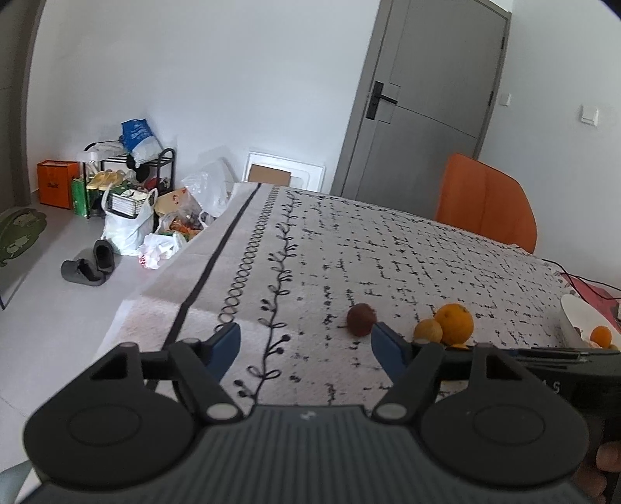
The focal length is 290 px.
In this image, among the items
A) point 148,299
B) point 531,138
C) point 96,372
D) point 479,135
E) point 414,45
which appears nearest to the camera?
point 96,372

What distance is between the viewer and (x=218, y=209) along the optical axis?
58.73 inches

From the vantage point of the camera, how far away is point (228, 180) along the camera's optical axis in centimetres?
151.0

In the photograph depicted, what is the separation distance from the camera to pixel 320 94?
144.3cm

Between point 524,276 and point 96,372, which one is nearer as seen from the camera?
point 96,372

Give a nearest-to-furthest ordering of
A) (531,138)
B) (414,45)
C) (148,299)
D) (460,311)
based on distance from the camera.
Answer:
(148,299) → (460,311) → (531,138) → (414,45)

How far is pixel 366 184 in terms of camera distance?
1.704m

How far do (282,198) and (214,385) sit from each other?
0.397 metres

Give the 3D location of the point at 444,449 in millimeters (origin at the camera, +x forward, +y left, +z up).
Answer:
(44, -28, -38)

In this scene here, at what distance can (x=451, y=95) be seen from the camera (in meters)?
1.395

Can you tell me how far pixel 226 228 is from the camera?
0.324 metres

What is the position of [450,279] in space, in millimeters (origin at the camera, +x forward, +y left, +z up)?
(328, -177, -25)

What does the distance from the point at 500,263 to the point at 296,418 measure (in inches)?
20.12

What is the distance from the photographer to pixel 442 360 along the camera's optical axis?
0.084 metres

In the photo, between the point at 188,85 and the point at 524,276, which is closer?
the point at 524,276

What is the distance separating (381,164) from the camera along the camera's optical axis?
1.639 m

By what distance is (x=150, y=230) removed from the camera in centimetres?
143.3

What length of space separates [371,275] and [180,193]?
152.1 centimetres

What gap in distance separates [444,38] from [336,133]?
95.7cm

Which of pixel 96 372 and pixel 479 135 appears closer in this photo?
pixel 96 372

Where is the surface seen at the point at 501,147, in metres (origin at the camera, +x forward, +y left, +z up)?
(1.332, -1.145, 0.664)

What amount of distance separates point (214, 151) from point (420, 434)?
1.805 m

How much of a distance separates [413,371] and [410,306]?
0.196 metres
